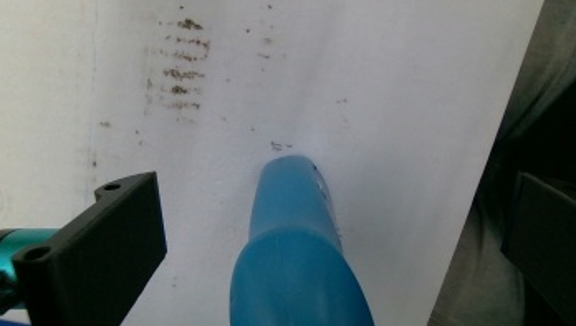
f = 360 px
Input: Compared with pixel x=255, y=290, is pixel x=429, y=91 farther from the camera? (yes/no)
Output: yes
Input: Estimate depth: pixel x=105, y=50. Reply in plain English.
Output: 10.0 inches, roughly.
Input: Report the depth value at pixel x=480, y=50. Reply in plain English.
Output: Estimated at 10.1 inches.
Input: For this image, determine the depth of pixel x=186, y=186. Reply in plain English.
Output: Estimated at 11.0 inches.
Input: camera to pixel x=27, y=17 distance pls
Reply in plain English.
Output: 9.8 inches from the camera.
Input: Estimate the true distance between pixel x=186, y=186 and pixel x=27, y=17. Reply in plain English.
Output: Roughly 6.0 inches in a straight line.
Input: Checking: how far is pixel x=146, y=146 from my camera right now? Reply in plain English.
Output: Around 10.7 inches.
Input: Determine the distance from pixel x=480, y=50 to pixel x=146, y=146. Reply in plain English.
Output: About 10.0 inches apart.
